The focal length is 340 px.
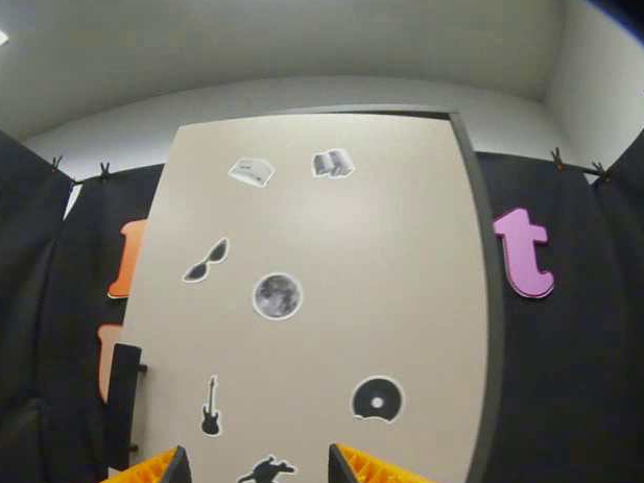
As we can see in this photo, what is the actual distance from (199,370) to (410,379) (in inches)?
7.31

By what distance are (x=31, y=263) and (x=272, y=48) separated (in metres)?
1.83

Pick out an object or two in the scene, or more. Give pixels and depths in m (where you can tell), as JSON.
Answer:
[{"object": "handle", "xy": [125, 404]}, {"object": "door", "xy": [316, 353], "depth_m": 0.265}]

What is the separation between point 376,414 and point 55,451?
0.91 meters

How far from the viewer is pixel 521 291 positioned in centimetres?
64.6

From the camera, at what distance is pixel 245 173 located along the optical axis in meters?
0.37

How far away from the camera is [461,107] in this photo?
1.71 m

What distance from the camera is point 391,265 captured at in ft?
0.98

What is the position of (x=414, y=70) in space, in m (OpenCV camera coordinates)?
(0.643, -1.251, 1.836)

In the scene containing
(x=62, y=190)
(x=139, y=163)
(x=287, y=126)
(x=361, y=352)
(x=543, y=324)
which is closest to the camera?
(x=361, y=352)

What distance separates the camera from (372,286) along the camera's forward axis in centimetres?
29.0

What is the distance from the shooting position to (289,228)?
1.070 ft

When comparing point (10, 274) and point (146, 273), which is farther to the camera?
point (10, 274)

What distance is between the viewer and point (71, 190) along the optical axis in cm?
105.1

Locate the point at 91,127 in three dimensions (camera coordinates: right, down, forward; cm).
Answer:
(-137.8, -90.7, 165.6)

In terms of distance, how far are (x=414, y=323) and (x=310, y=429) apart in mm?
132

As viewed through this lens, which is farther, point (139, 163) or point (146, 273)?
point (139, 163)

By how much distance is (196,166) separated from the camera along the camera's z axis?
382 millimetres
